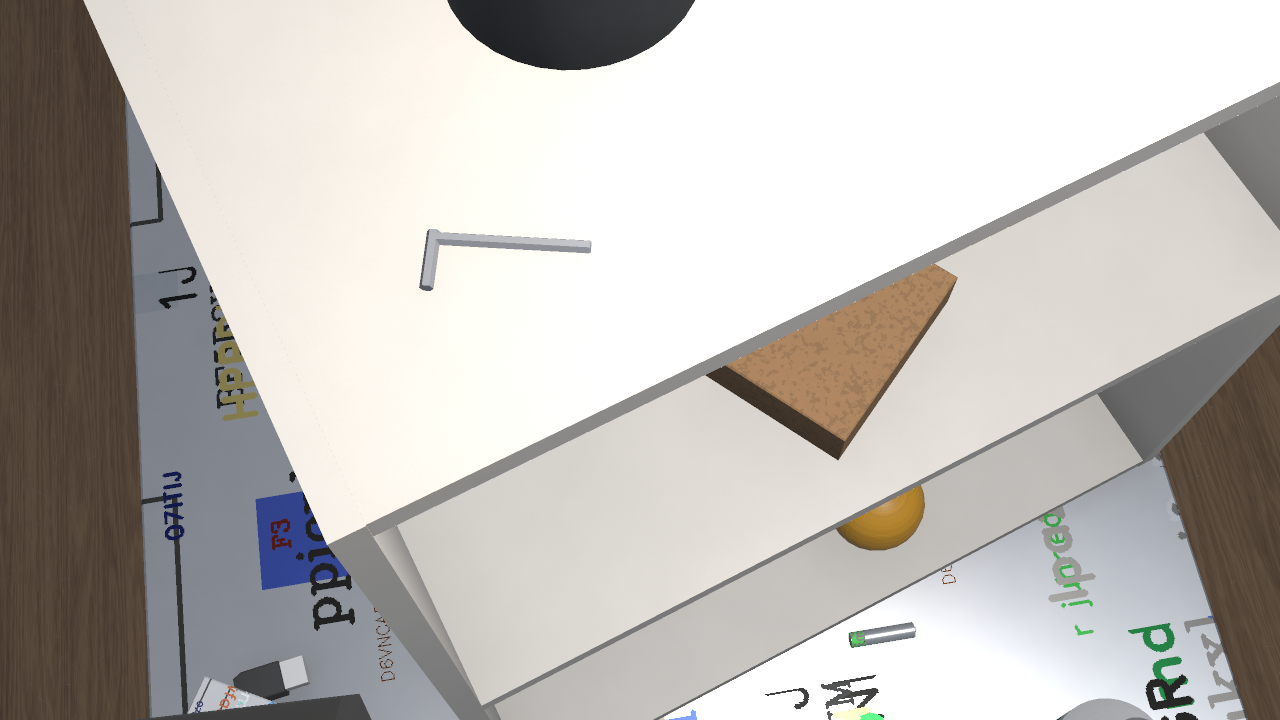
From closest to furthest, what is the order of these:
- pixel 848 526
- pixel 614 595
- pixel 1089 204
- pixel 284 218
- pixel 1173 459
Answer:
pixel 284 218, pixel 614 595, pixel 1089 204, pixel 848 526, pixel 1173 459

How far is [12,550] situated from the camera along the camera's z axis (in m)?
1.872

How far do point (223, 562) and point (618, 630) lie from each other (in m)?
0.432

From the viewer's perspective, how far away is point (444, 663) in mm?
581

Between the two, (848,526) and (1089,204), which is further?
(848,526)

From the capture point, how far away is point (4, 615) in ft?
6.035

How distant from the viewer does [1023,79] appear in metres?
0.465

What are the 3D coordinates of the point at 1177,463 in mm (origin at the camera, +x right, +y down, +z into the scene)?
(695, 134, 1900)

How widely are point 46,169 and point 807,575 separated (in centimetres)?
150.8

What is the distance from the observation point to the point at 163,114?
1.520 feet

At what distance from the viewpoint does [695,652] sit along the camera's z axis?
0.983m

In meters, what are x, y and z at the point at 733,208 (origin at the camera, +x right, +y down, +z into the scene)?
(0.029, -0.046, 0.449)

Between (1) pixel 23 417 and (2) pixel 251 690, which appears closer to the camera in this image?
(2) pixel 251 690

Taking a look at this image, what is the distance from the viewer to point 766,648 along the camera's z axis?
3.227 ft

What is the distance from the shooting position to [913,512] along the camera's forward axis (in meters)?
0.967

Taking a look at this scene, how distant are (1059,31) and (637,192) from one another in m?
0.148

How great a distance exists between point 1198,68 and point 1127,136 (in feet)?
0.117
